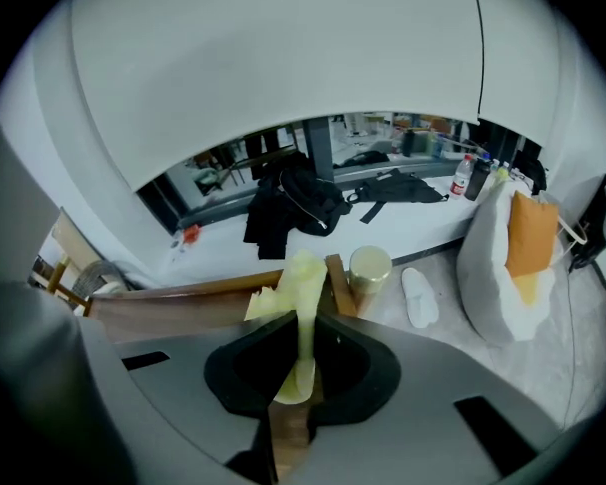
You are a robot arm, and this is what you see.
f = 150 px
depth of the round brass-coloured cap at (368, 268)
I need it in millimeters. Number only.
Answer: 81
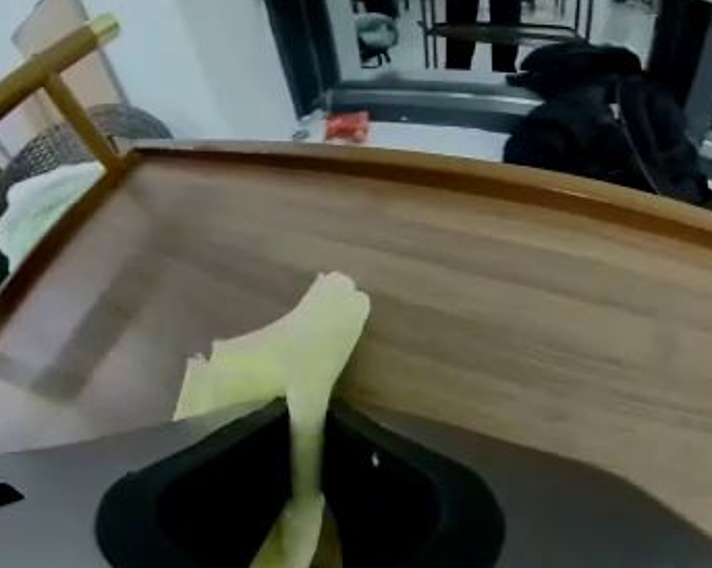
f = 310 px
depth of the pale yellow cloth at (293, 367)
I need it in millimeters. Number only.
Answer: 119
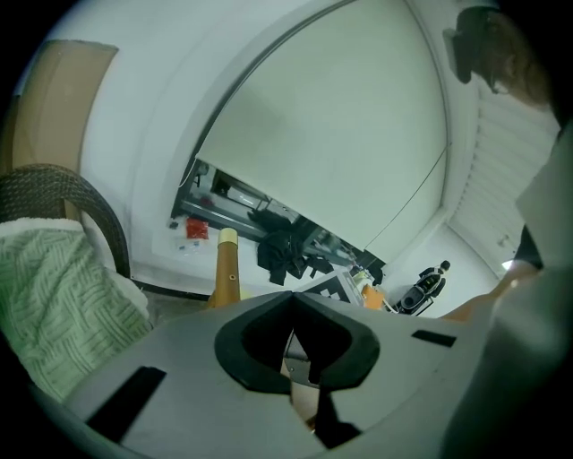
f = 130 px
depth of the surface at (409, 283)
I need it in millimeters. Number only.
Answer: 2429
